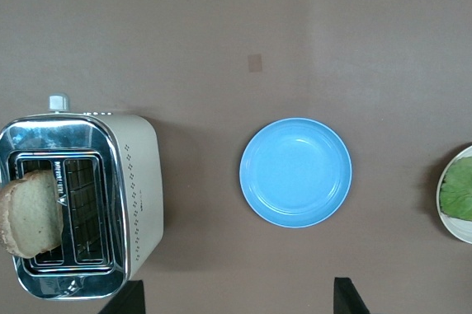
Is a rightward sweep from the image centre the one that risks meeting the toaster?
A: yes
B: no
B
Does moving the toaster to the image centre require increasing its x-coordinate?
A: yes
B: no
A
